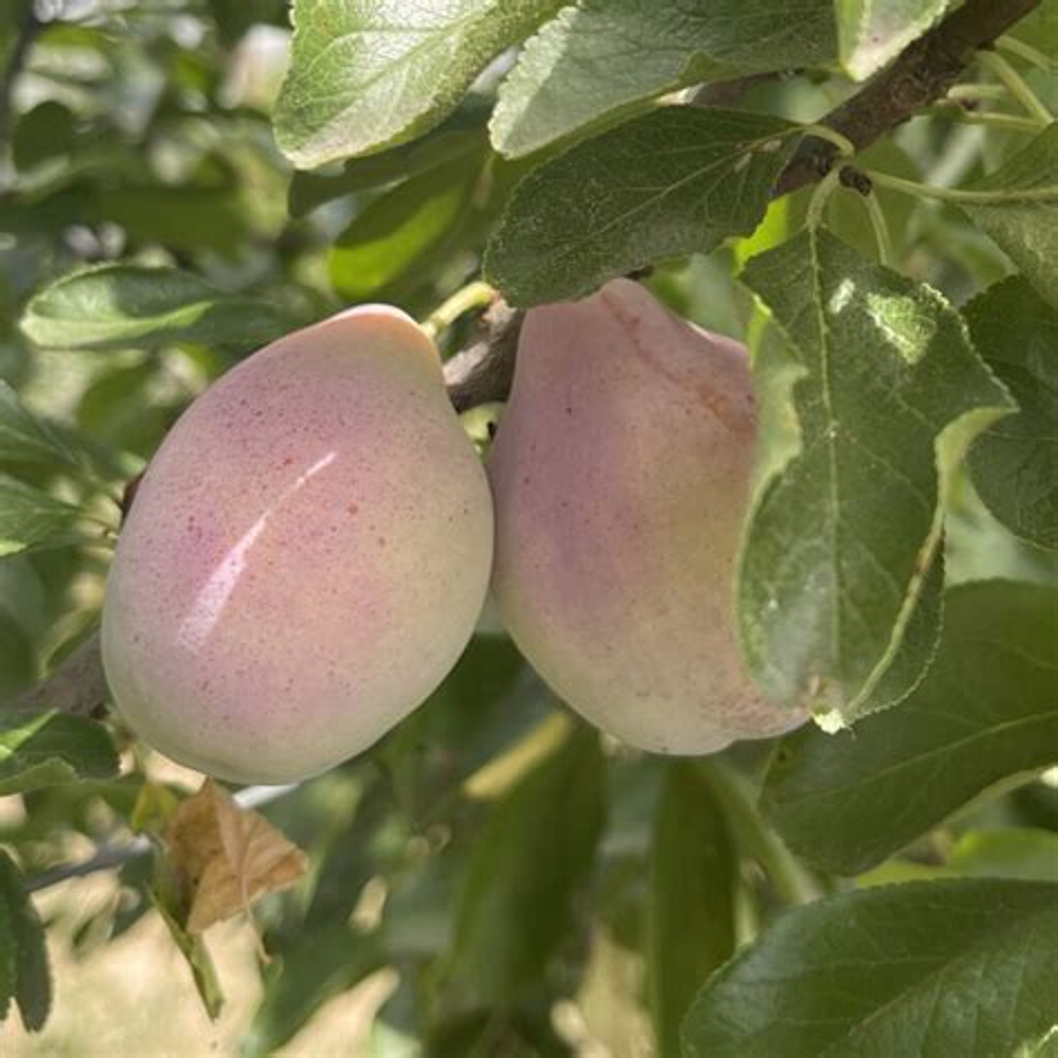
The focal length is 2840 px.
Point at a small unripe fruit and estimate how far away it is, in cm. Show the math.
Position in the image: (300, 556)
Edge pixels: (197, 766), (411, 320)
Apparent span = √((411 − 197)² + (766 − 320)²) = 495 px
Actual span ≈ 5.7 cm
Distance from the camera = focal length × actual span / apparent span = 2840 × 5.7 / 495 = 32.7 cm
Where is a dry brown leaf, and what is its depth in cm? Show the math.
Position in the image: (228, 855)
Edge pixels: (181, 804), (262, 896)
Apparent span = √((262 − 181)² + (896 − 804)²) = 123 px
Actual span ≈ 1.6 cm
Distance from the camera = focal length × actual span / apparent span = 2840 × 1.6 / 123 = 36.9 cm
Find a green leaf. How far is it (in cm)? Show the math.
Position in the image: (851, 472)
Edge pixels: (833, 717), (869, 262)
Apparent span = √((869 − 833)² + (717 − 262)²) = 456 px
Actual span ≈ 4.6 cm
Distance from the camera = focal length × actual span / apparent span = 2840 × 4.6 / 456 = 28.6 cm
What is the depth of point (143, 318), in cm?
40.4
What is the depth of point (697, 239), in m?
0.33
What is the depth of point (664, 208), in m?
0.33
